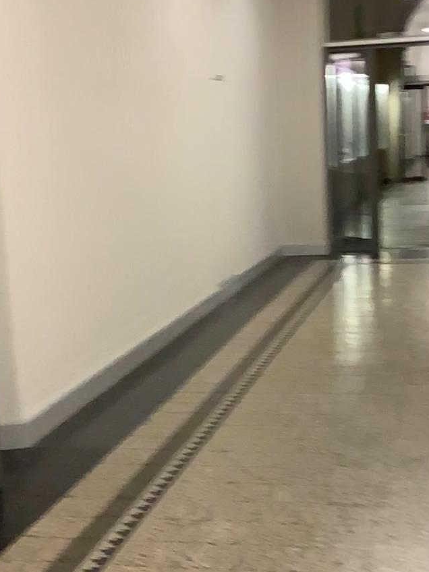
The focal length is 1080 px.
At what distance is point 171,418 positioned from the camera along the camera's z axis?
477 centimetres

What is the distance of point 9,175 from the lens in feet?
14.7

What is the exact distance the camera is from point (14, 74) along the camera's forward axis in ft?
14.8

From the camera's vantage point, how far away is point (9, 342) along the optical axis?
14.4 feet

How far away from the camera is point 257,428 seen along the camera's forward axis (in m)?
4.59
